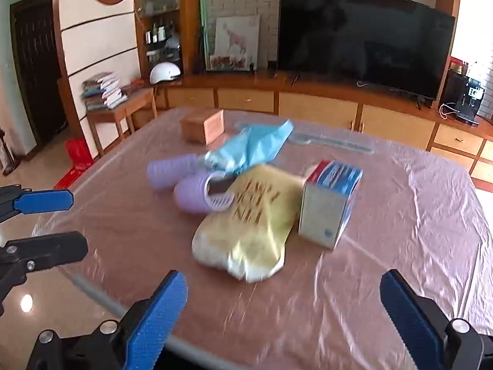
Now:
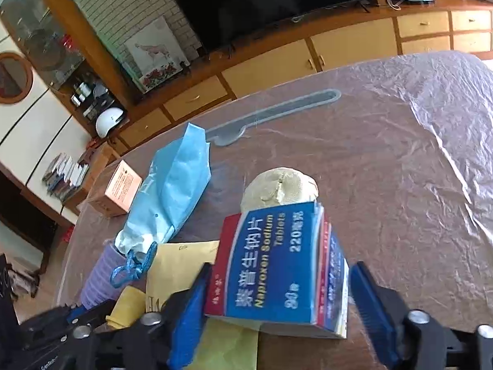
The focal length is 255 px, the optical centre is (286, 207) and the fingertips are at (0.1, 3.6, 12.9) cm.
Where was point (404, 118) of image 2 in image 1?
[402, 179]
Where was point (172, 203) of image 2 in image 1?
[255, 154]
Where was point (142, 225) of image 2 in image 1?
[230, 155]
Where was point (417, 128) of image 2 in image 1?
[406, 186]
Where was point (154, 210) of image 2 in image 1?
[241, 151]
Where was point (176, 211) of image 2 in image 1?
[254, 159]
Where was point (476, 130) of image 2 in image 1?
[439, 202]
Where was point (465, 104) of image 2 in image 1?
[441, 189]
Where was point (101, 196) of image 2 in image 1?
[199, 122]
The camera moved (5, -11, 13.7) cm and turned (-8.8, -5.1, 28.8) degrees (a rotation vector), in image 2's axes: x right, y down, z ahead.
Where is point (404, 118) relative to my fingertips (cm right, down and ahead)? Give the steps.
In image 1: (402, 179)
Lens distortion: significant, but it mostly cancels in the depth
Corrected for the turn = (402, 179) rotated by (8.8, 5.1, -28.8) degrees = (395, 74)
Disparity in y = 74 - 118 = -44 px
Pixels from centre = 74 - 207 = -133 px
Depth = (focal length * move down - pixels from centre * move ahead) / disparity = (255 * (-11) - (-133) * 13.7) / (-44) = (-2805 - (-1822.1)) / (-44) = -982.9 / (-44) = 22.3 cm
Right of the camera: about 11.8 cm
Down from the camera: about -8.8 cm
From the fingertips = (right, down, depth) - fingertips = (11.8, -8.8, 22.3) - (0.1, 3.6, 12.9) = (11.7, -12.4, 9.4) cm
Would the fingertips close on that exact spot? no
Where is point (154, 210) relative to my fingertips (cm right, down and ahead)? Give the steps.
In image 1: (241, 151)
Lens distortion: too large to triangulate
Depth by eye: about 18.8 cm
Right of the camera: about -10.7 cm
Down from the camera: about 0.3 cm
From the fingertips = (right, down, depth) - fingertips = (-10.7, 0.3, 18.8) - (0.1, 3.6, 12.9) = (-10.8, -3.3, 5.9) cm
Would the fingertips close on that exact spot? no
